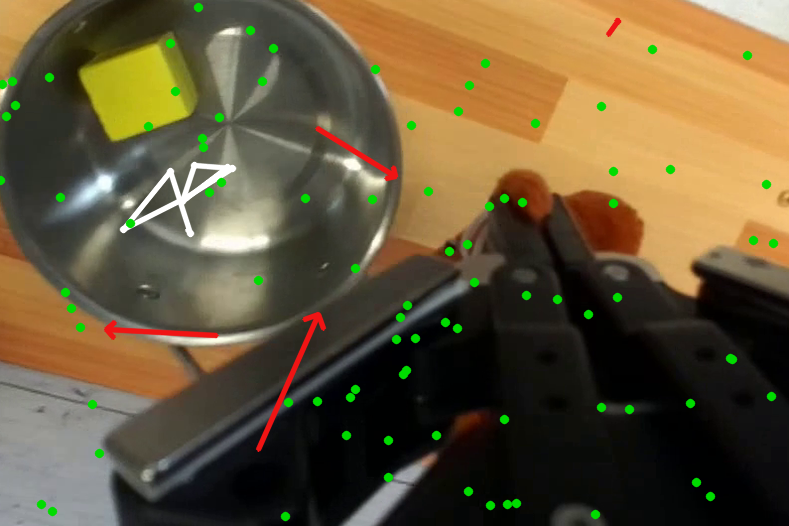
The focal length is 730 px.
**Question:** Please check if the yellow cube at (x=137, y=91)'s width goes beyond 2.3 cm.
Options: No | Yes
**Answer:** Yes

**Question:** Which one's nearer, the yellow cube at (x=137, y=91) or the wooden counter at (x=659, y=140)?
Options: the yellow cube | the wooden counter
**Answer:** the yellow cube

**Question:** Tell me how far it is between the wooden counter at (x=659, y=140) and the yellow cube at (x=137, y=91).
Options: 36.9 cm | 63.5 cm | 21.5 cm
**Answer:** 21.5 cm

